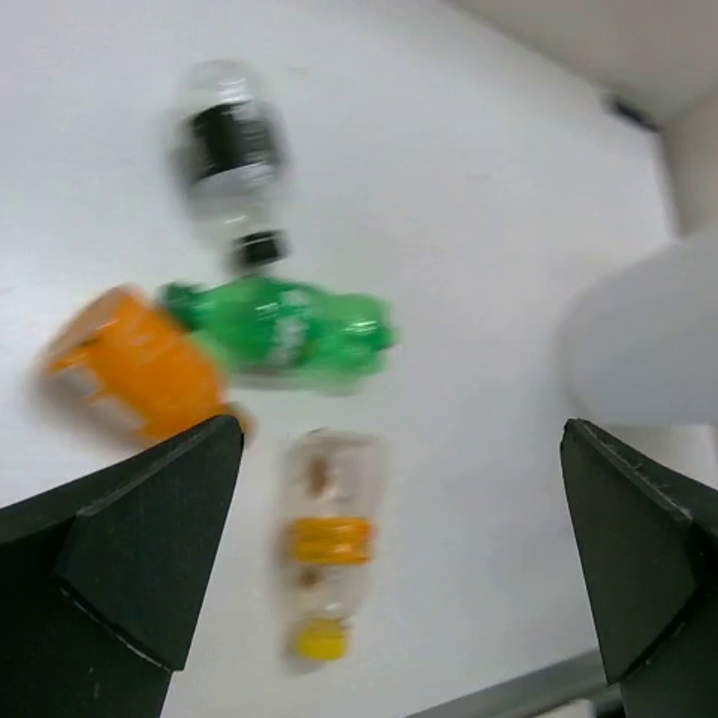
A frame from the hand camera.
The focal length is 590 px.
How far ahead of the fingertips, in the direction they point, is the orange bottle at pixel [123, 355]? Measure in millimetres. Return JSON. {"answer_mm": 113}
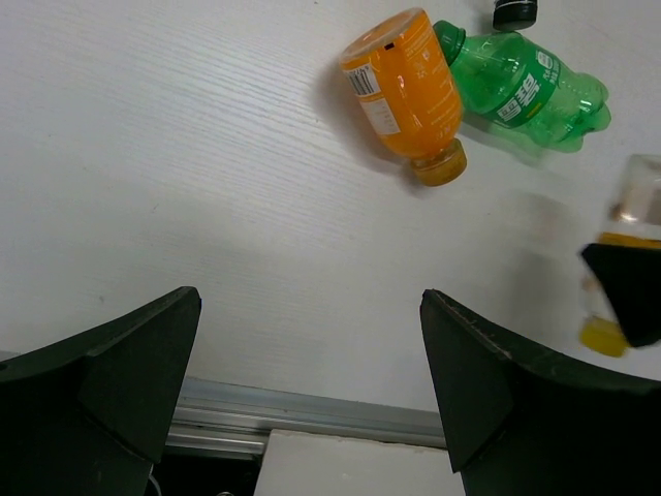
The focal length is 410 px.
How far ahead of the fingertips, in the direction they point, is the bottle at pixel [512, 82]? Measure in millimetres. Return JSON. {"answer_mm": 196}
